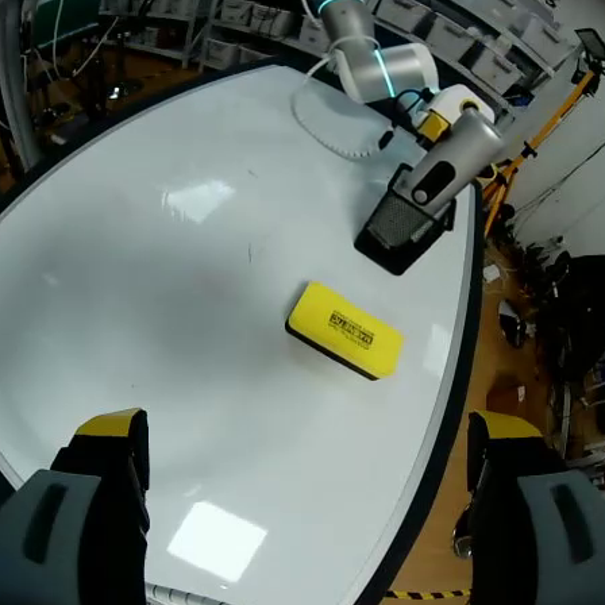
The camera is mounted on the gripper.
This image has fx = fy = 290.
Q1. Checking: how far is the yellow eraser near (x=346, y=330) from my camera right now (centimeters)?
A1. 26.7

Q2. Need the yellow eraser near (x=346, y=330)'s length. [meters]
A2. 0.117

